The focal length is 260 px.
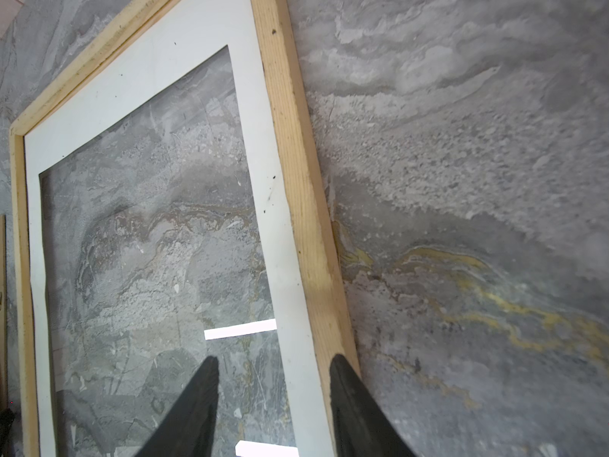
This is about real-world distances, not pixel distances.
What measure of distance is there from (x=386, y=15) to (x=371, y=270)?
0.386 ft

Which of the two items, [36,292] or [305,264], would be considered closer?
[305,264]

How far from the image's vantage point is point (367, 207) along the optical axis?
0.431 feet

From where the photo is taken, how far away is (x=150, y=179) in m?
0.188

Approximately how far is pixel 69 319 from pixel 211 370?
0.252 metres

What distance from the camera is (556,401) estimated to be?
10.8cm

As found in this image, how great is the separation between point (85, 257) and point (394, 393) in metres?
0.269

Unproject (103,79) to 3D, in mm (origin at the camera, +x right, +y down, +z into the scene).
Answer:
(-186, -129, 213)

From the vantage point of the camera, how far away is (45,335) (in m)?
0.243

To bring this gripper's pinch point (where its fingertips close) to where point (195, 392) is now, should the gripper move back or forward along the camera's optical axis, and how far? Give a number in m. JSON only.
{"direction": "back", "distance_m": 0.023}

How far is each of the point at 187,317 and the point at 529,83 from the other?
0.213 m

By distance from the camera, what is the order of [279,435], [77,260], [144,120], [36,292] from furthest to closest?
[36,292] > [77,260] > [144,120] > [279,435]

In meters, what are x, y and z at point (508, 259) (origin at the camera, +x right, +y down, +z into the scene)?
(0.080, 0.011, 0.113)

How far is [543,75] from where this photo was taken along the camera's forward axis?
0.110m

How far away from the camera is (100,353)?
0.680 feet

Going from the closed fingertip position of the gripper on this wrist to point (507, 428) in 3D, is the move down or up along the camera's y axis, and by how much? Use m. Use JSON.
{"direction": "down", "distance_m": 0.025}

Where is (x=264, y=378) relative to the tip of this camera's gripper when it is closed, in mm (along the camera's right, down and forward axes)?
(-11, 34, 55)

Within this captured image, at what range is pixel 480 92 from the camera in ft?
0.383

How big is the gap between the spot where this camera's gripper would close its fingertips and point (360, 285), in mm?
59

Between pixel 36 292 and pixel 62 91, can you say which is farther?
pixel 36 292

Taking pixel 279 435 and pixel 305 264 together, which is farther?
pixel 279 435

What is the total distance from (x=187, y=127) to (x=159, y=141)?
0.030m

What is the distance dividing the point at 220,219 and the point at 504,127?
0.149 m

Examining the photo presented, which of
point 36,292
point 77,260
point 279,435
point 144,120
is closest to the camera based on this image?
point 279,435

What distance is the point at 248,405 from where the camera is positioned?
15.3cm

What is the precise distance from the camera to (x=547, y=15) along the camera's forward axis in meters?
0.110

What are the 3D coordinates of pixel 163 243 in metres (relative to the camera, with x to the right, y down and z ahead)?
(-0.107, 0.011, 0.182)
